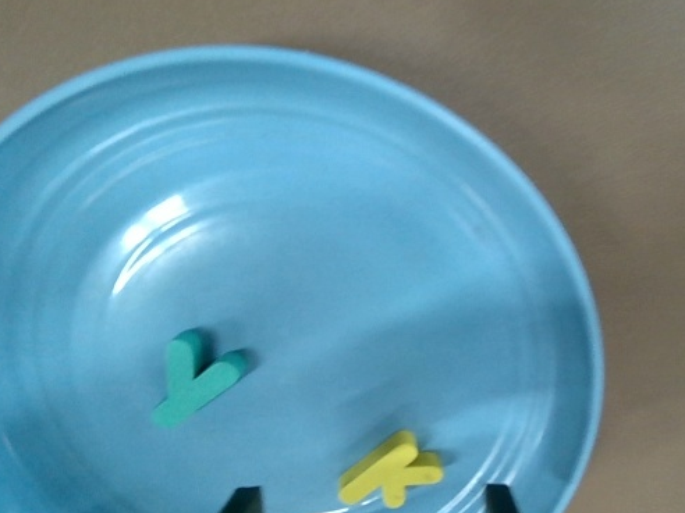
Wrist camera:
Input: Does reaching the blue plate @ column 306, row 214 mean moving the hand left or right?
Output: Left
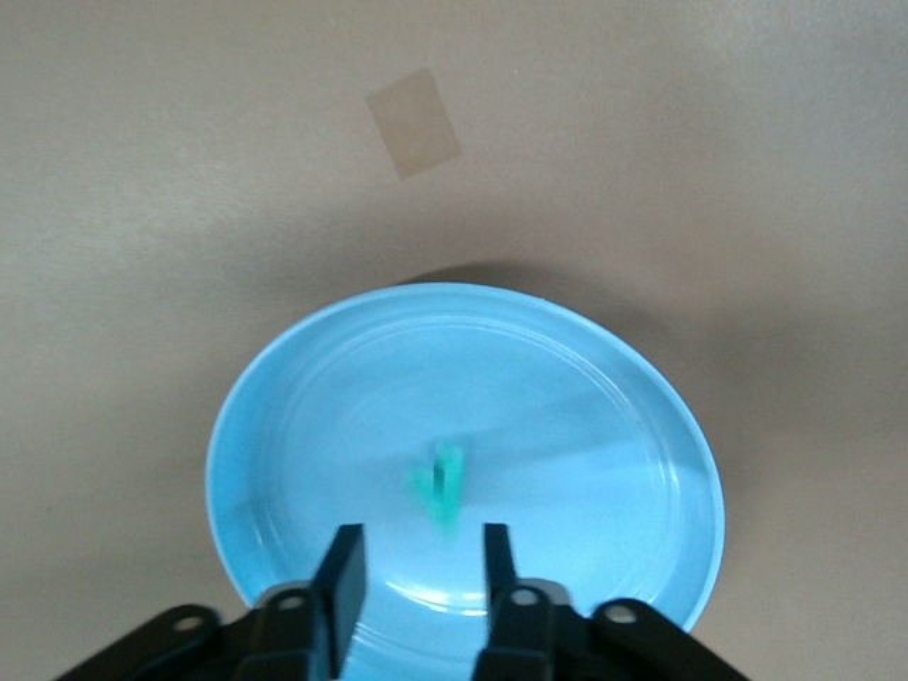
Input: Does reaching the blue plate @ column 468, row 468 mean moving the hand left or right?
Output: Right
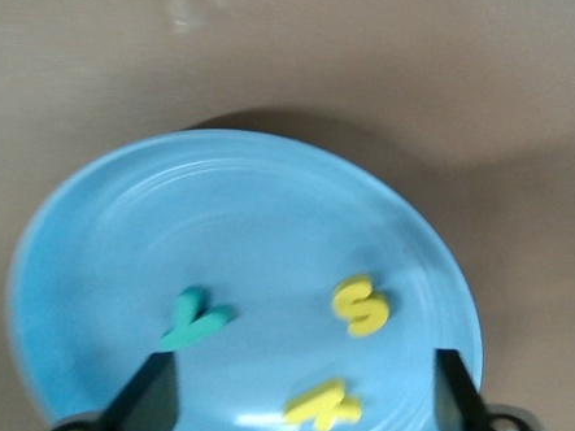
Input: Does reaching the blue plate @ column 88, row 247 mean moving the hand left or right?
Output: Left
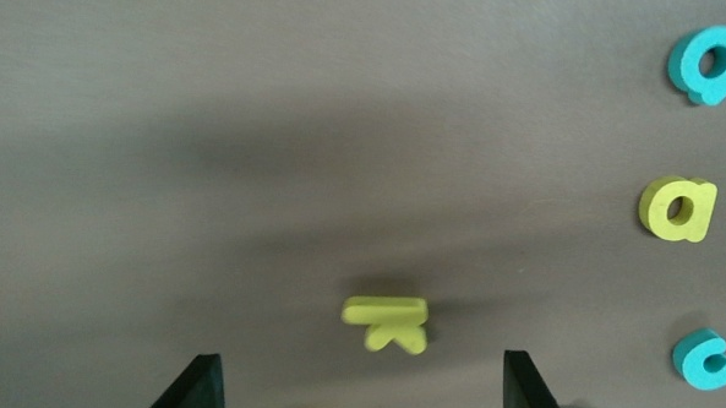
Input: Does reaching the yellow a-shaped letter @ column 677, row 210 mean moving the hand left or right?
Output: Right
